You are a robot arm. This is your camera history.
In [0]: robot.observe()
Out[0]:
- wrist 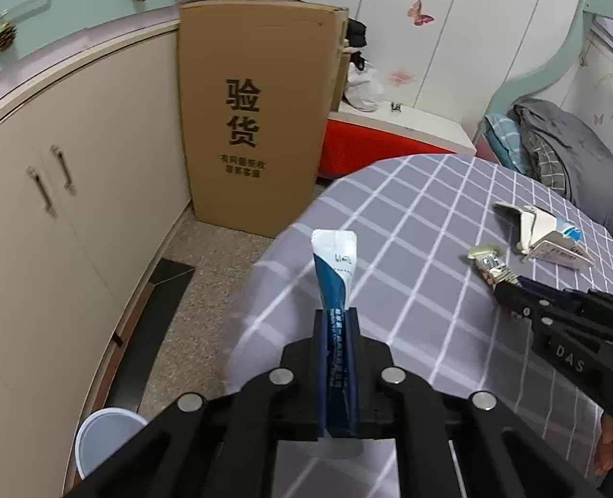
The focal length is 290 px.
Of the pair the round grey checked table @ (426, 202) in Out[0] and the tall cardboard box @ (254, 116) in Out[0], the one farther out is the tall cardboard box.
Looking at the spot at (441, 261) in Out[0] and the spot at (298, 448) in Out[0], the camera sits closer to the spot at (298, 448) in Out[0].
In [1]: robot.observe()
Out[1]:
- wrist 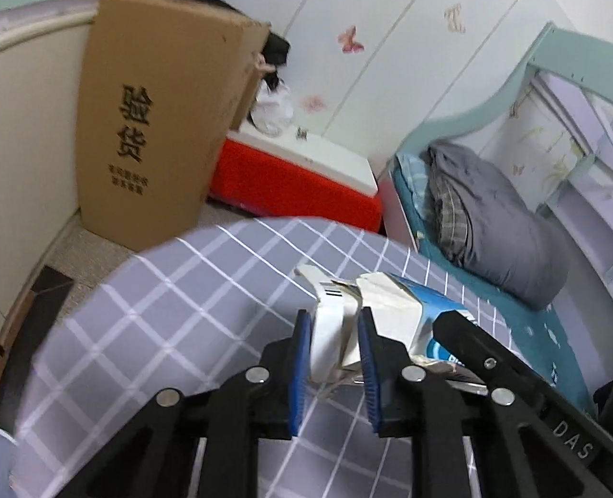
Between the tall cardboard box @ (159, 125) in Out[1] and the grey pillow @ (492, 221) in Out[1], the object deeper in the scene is the grey pillow.
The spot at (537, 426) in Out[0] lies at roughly 4.7 inches from the camera.
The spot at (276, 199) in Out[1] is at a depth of 47.9 inches.
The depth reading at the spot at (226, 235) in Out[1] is 9.7 inches.
